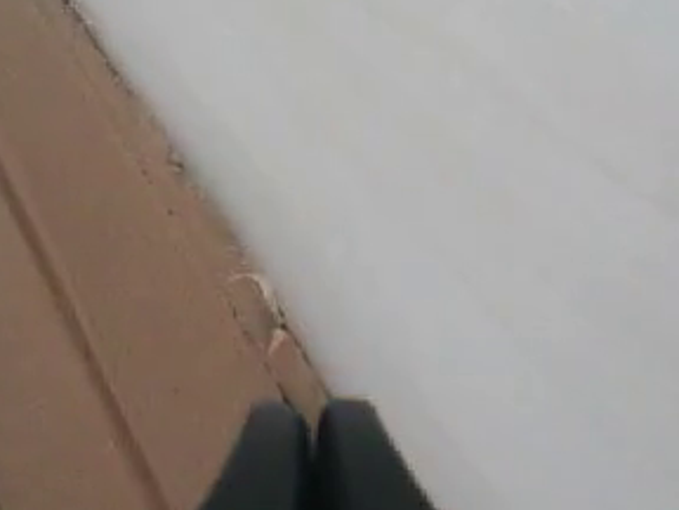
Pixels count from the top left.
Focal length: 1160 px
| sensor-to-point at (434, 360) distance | 0.36 m |
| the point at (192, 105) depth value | 0.47 m |
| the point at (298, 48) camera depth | 0.44 m |
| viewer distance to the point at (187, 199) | 0.44 m |
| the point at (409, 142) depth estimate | 0.40 m |
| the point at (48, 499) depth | 0.42 m |
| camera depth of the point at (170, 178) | 0.45 m |
